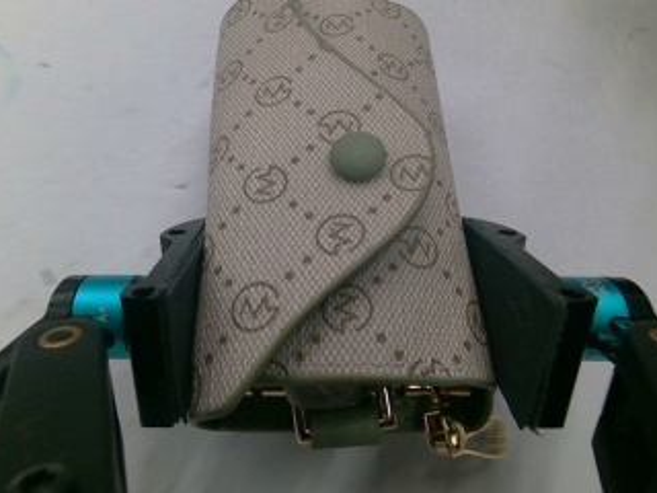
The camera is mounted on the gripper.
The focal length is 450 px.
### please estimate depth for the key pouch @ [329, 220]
That's 71mm.

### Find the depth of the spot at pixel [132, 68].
Roughly 177mm from the viewpoint.

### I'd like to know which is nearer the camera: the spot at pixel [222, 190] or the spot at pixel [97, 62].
the spot at pixel [222, 190]

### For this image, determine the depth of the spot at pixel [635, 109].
170mm from the camera.

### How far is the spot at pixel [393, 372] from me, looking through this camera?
I'd estimate 66mm.

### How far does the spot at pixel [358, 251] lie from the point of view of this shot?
Depth: 68mm.

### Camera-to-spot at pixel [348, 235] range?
The spot at pixel [348, 235] sits about 69mm away.

